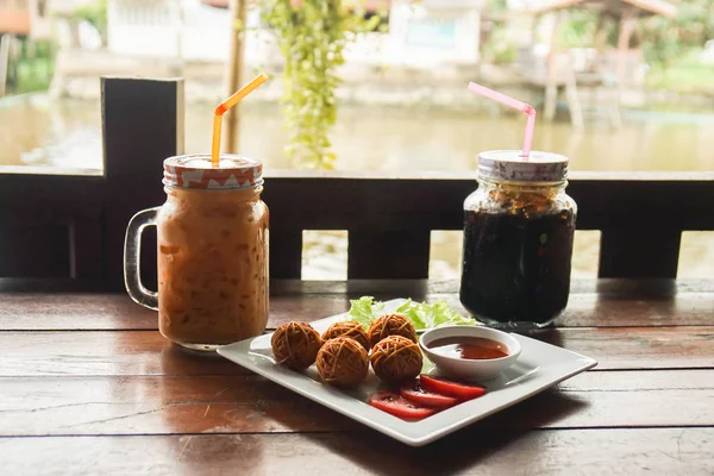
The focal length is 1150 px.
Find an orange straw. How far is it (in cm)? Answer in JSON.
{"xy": [227, 107], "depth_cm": 82.3}
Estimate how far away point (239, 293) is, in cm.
83.4
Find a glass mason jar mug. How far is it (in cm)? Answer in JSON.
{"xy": [207, 252], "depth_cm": 82.2}
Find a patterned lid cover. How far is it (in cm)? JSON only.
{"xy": [212, 176], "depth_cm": 80.5}
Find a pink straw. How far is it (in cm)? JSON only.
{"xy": [514, 106], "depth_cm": 90.5}
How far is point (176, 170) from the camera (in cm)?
81.1
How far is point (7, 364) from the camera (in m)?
0.818
